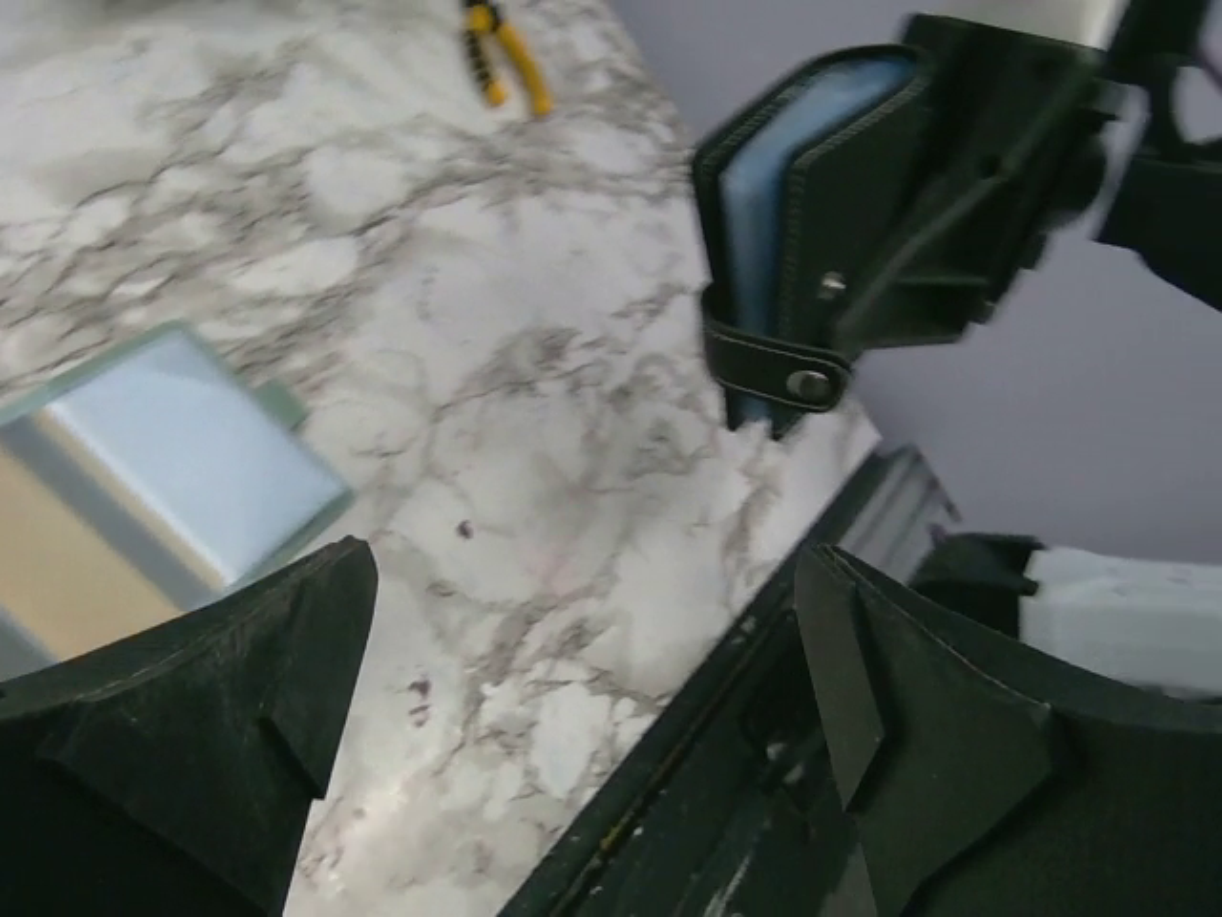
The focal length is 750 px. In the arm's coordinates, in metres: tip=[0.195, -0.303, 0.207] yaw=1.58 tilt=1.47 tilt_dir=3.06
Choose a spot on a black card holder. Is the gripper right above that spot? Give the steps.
Black card holder: pixel (791, 367)
Spot straight below the gripper: (270, 733)
Gap right in the image ~ 0.067 m
Gap up in the image ~ 0.077 m
Image right, in the arm's axes = (cos(yaw), sin(yaw)) = (cos(1.58), sin(1.58)) = (-0.009, 1.000)
Image up, in the arm's axes = (-sin(yaw), cos(yaw)) = (-1.000, -0.009)
Move = gap right * image right + gap up * image up = 0.067 * (-0.009, 1.000) + 0.077 * (-1.000, -0.009) = (-0.078, 0.066) m
Goal = tip + move = (0.195, -0.303) + (-0.078, 0.066) = (0.117, -0.237) m
Length of the move = sqrt((-0.078)**2 + 0.066**2) = 0.102 m
Lined up (within 0.02 m)? 0.102 >= 0.02, so no
